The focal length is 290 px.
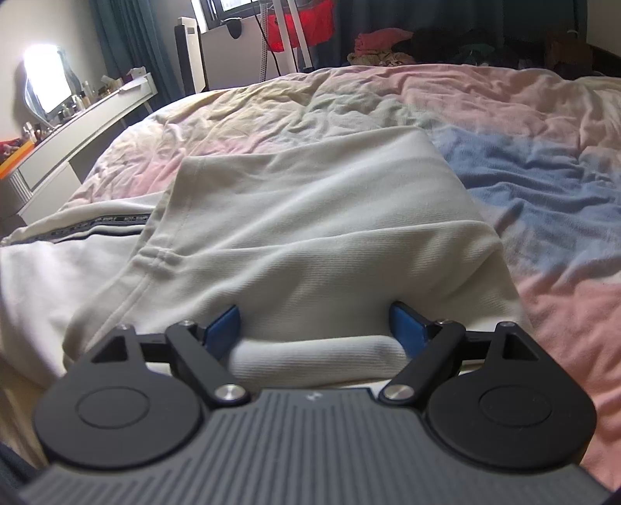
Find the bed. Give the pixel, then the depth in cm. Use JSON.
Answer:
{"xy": [543, 182], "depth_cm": 23.8}

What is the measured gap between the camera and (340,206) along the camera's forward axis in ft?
0.666

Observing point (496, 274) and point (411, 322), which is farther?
point (496, 274)

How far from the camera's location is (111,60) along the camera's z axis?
1.277 metres

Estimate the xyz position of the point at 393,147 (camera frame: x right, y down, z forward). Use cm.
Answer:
(6.8, -8.3, 24.0)

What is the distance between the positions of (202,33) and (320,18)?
0.874m

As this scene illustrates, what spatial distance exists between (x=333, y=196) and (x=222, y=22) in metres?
1.774

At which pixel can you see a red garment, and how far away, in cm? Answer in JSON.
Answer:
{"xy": [307, 26], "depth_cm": 97.2}

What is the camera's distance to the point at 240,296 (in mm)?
140

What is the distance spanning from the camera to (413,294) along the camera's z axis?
147 millimetres

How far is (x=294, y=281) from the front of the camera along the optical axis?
0.139 meters

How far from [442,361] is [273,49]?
1.317 m

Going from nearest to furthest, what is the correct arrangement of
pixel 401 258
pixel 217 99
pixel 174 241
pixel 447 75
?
pixel 401 258, pixel 174 241, pixel 447 75, pixel 217 99

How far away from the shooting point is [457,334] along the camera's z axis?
0.083 metres

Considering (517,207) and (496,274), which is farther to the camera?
(517,207)

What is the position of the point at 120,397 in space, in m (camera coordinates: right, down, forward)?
(-0.044, 0.035, 0.046)

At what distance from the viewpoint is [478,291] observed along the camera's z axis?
0.148m

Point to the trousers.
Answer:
[310, 241]

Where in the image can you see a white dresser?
(78, 131)

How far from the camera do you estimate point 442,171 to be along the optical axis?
20.2cm

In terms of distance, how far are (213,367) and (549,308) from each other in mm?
198
